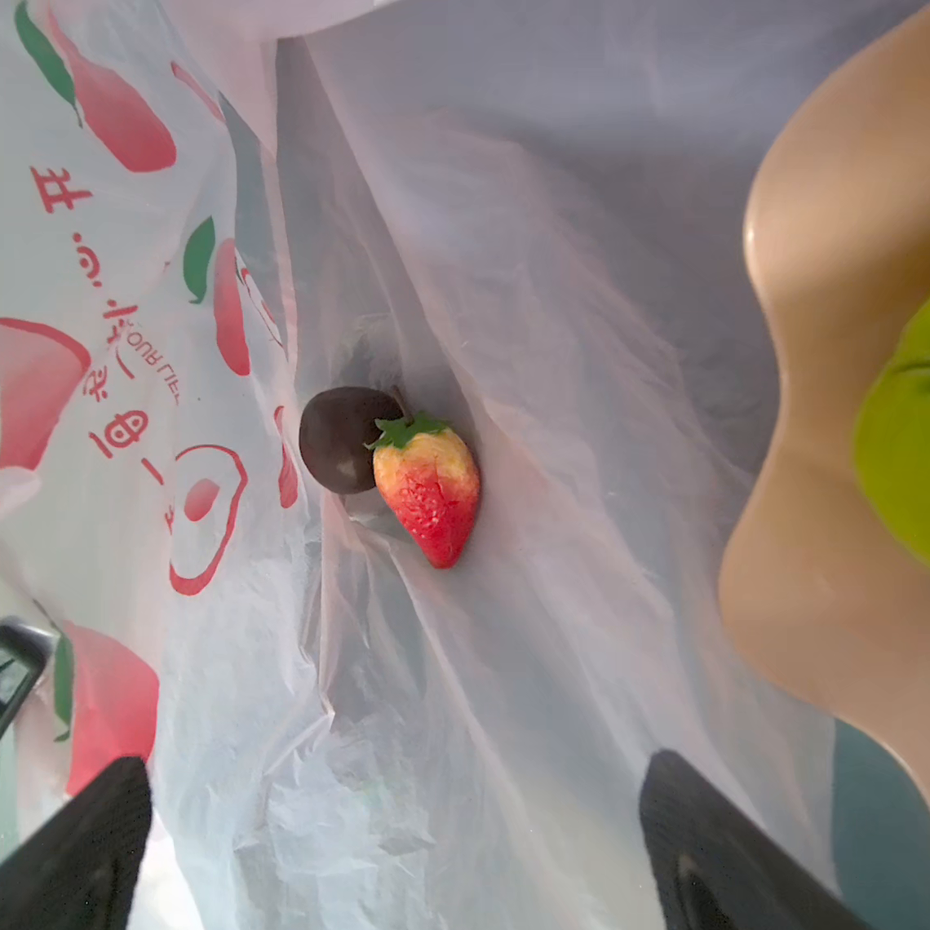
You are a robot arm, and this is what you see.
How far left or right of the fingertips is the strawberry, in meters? Probably 0.023m to the right.
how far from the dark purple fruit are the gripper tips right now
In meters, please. It measures 0.213m.
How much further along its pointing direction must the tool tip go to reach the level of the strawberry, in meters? That'd be 0.176m.
